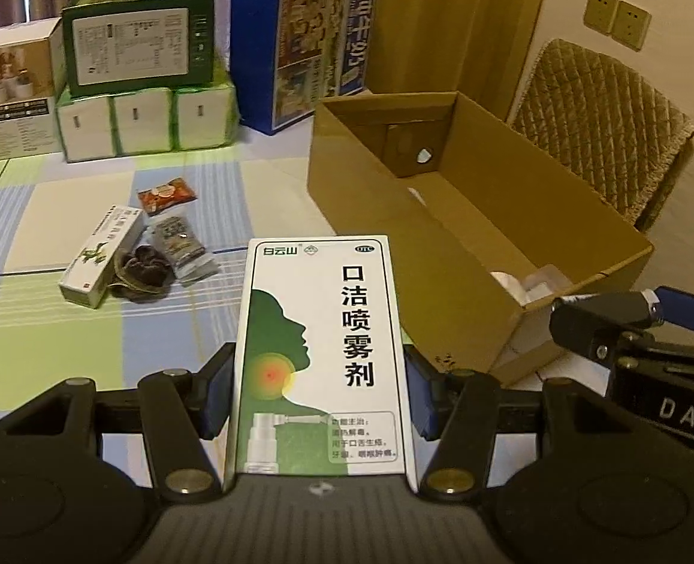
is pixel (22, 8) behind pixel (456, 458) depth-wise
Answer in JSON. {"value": true}
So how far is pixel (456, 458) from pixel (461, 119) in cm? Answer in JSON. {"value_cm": 56.4}
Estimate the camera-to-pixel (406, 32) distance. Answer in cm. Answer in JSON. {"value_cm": 81.0}
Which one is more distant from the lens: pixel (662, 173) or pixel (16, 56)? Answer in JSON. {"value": "pixel (662, 173)"}
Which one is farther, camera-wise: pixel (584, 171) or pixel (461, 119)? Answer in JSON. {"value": "pixel (584, 171)"}
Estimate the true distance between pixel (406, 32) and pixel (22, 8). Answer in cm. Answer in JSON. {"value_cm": 125.9}
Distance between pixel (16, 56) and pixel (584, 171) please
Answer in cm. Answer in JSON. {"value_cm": 102.5}
